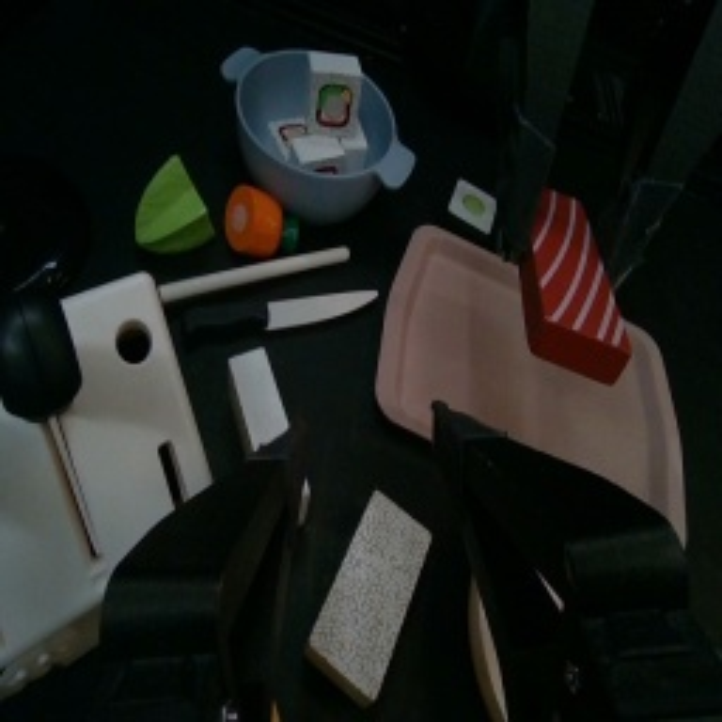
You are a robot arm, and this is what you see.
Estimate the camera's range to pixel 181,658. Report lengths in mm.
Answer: 69
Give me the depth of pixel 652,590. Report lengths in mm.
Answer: 71
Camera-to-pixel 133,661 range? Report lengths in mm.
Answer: 69
